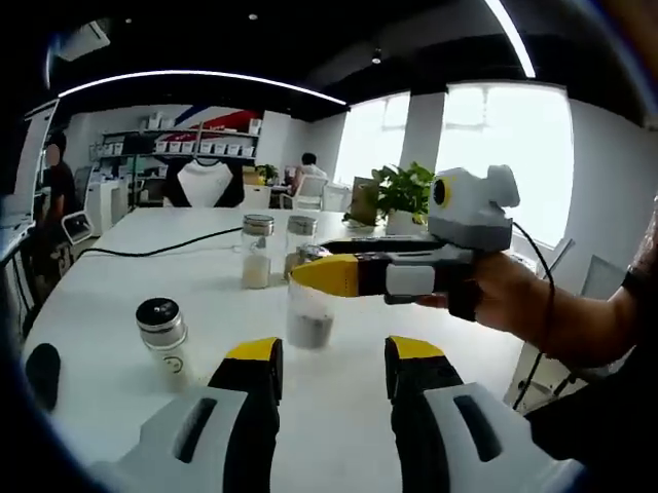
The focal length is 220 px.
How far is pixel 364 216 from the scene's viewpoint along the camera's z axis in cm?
114.6

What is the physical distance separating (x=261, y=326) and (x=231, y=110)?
18.159 feet

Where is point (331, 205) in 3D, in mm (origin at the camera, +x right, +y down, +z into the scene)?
(-39, -360, 1963)

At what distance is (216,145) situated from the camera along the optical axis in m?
3.963

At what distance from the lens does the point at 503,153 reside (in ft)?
5.619

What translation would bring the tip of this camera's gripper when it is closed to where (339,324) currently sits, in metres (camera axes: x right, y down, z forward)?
(0.009, 0.070, 0.191)

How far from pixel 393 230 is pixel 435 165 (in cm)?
202.4

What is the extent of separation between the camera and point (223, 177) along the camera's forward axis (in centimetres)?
105.5

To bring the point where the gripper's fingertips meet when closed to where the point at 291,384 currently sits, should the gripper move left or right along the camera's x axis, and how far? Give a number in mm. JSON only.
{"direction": "left", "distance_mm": 44}

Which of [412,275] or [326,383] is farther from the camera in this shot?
[326,383]

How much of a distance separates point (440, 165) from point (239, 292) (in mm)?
2825

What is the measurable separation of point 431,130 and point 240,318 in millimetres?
3077

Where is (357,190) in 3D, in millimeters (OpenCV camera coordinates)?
(122, -311, 1200)

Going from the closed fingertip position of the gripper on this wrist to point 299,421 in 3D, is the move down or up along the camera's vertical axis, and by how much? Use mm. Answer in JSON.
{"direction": "down", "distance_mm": 111}

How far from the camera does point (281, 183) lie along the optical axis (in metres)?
3.345

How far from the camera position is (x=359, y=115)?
12.184 feet

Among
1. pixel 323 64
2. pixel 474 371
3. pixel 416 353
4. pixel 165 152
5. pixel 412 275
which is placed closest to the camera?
pixel 416 353

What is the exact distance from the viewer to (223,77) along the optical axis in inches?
116.91

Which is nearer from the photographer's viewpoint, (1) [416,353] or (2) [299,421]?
(1) [416,353]

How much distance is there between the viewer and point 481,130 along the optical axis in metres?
1.883

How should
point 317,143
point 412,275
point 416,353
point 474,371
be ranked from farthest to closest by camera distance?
point 317,143 > point 474,371 > point 412,275 > point 416,353

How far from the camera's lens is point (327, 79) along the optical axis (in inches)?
119.53

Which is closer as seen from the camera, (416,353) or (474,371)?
(416,353)

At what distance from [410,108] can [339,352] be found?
342.3 cm

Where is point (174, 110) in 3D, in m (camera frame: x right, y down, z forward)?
(-3.749, -3.129, 3.206)

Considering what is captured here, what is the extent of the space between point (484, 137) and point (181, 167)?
2900mm

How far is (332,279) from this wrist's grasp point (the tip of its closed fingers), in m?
0.033
